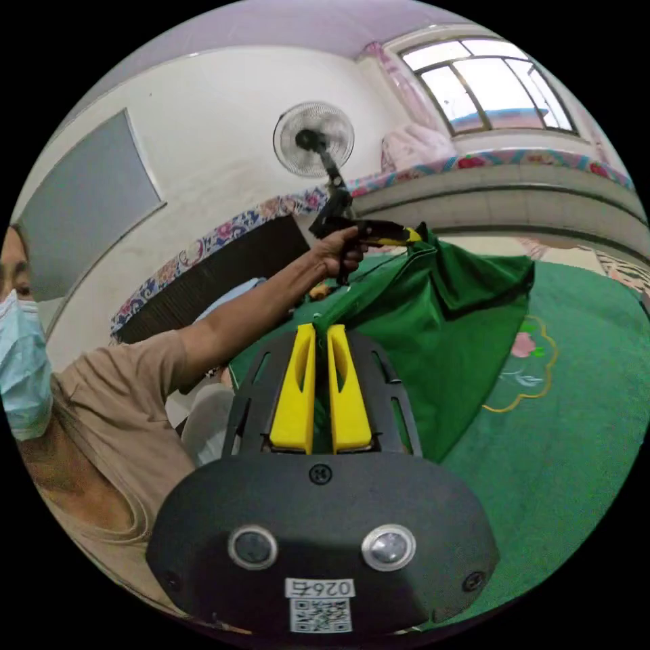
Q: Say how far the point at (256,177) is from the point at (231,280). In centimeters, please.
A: Roughly 92.3 cm.
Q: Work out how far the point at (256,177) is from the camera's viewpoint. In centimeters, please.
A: Roughly 122.9 cm.
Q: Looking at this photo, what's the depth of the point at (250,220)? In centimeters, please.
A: Roughly 117.9 cm.
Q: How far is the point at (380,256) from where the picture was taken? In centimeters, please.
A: Roughly 91.2 cm.
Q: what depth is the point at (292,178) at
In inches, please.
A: Roughly 53.9 in.
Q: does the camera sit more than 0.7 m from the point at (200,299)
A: Yes.
